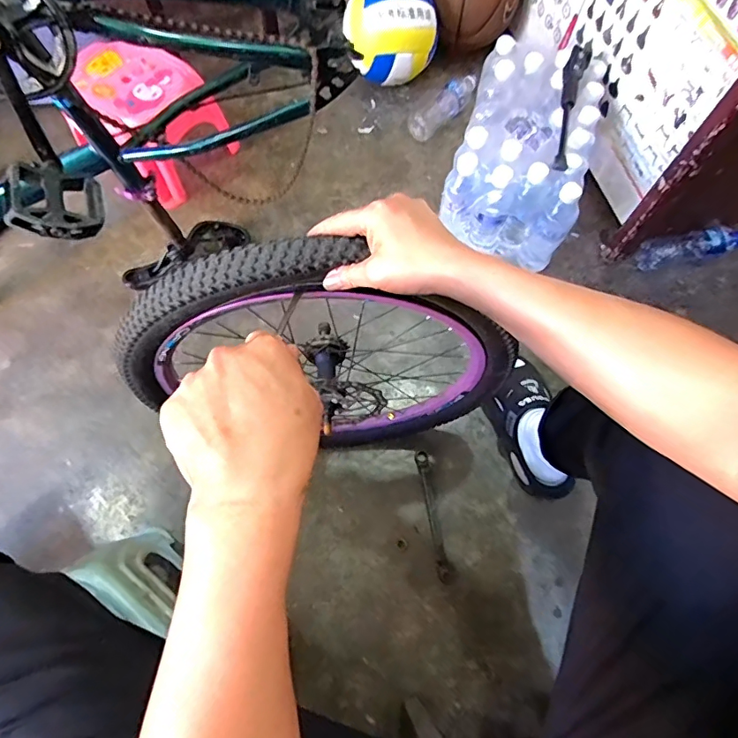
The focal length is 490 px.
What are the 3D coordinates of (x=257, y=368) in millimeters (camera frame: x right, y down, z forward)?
(-65, 0, 289)

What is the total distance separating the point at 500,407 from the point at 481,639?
36.9 centimetres

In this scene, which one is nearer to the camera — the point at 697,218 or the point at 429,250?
the point at 429,250

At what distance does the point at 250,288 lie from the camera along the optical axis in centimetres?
44.9

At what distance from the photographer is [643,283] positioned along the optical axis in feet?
3.345

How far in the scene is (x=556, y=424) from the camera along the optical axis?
663 mm

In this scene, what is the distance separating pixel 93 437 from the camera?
87.8 centimetres

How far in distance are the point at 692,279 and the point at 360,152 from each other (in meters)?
0.759

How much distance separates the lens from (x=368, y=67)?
1078 mm

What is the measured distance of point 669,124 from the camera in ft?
2.721

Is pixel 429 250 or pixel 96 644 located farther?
pixel 96 644

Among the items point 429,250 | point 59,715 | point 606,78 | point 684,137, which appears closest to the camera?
point 429,250

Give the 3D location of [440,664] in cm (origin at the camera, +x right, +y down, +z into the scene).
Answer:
(10.8, 44.7, 74.5)

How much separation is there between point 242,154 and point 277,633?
3.581 ft

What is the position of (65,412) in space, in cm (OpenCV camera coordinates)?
(-53.7, 7.8, 89.1)

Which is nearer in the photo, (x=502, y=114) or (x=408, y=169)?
(x=502, y=114)

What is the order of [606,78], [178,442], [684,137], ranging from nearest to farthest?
[178,442] → [684,137] → [606,78]

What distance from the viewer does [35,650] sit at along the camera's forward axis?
0.496 m

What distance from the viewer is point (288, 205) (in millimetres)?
1039

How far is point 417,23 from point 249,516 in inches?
43.78

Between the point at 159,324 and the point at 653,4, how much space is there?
3.008 ft

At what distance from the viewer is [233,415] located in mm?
275

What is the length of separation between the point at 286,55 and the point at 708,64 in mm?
629
